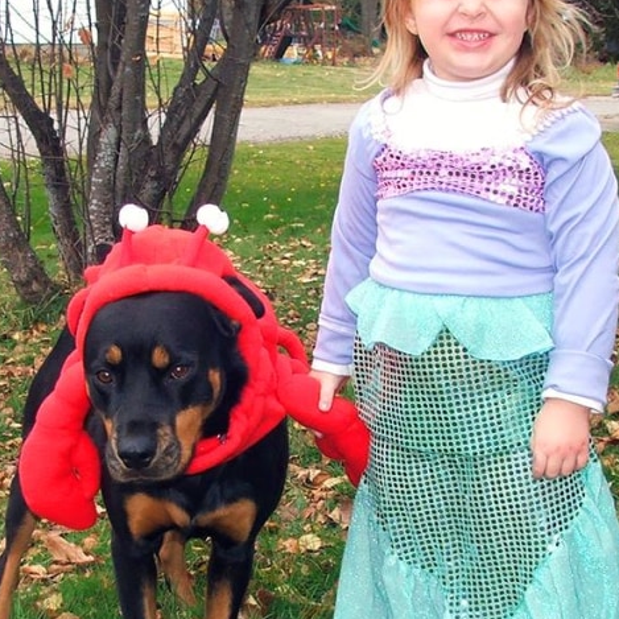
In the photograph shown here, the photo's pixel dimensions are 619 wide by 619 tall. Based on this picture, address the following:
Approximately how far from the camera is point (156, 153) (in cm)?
717

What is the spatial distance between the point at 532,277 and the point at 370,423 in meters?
0.59

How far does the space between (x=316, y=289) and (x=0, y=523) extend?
4.46m

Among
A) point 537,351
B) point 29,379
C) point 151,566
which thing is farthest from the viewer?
point 29,379

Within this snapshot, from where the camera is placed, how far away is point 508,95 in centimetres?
277

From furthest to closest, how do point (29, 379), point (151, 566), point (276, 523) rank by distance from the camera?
point (29, 379) > point (276, 523) > point (151, 566)

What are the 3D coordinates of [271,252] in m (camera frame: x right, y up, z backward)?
(-0.33, 0.48, -10.56)

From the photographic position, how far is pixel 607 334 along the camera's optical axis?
8.76 ft

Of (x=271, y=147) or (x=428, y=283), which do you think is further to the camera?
(x=271, y=147)

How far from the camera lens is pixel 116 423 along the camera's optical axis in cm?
283

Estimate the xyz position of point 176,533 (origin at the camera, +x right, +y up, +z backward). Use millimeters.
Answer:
(-368, -619, -3383)

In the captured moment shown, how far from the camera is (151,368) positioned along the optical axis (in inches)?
113

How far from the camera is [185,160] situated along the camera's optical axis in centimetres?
804

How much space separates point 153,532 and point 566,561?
1052mm

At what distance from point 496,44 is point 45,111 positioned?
17.7 feet

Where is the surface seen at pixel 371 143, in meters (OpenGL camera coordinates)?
(0.15, 0.39, -2.93)

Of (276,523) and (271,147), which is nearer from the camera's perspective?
(276,523)

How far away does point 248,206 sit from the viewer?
13127 mm

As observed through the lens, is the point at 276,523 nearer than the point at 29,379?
Yes

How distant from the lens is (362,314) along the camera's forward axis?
2.88 meters

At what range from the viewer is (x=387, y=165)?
2.87 m

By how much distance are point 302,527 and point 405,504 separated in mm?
1707

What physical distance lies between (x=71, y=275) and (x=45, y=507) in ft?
16.0
